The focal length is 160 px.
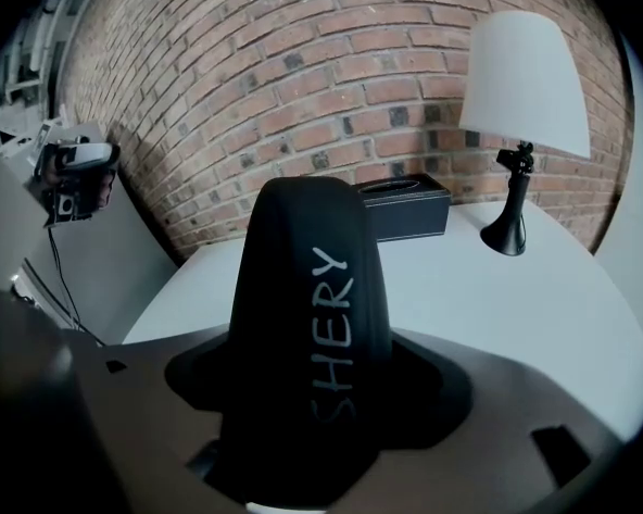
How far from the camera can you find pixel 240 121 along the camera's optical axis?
11.90 inches

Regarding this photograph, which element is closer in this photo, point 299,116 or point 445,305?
point 445,305

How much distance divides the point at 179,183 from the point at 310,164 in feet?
1.590

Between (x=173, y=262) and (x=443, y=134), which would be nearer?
(x=443, y=134)

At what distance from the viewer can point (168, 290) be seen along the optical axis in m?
0.433

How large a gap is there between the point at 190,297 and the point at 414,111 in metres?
0.709

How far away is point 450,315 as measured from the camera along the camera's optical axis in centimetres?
18.5

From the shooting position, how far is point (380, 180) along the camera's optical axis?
13.67 inches

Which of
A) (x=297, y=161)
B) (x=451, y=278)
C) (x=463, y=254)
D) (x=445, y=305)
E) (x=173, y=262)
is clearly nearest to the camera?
(x=445, y=305)

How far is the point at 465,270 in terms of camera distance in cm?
22.4

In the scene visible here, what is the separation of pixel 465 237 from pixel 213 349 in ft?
1.350

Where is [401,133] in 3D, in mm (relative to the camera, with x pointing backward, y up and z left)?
(-282, 268, -177)

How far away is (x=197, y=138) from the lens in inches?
13.10

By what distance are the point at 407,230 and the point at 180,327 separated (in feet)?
1.774

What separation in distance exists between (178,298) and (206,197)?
1.105ft

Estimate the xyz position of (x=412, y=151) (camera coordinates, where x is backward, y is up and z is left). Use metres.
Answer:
(-0.304, 0.237, -0.209)

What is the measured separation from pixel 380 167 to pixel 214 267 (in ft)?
1.782

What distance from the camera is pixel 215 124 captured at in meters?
0.307

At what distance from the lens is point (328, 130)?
30.6 cm

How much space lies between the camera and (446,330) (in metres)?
0.173

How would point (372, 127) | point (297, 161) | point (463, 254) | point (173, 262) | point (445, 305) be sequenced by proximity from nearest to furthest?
point (445, 305), point (463, 254), point (372, 127), point (297, 161), point (173, 262)

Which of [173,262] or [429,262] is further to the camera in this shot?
[173,262]

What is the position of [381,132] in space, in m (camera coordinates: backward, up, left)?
(-0.289, 0.270, -0.133)
